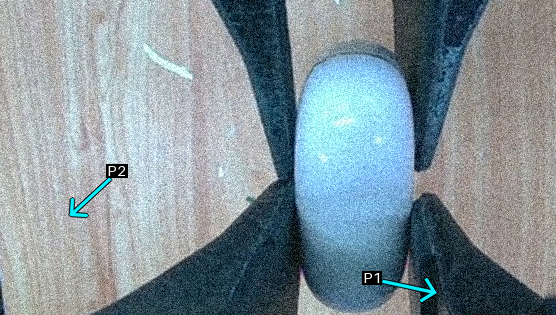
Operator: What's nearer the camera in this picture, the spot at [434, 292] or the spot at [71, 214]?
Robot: the spot at [434, 292]
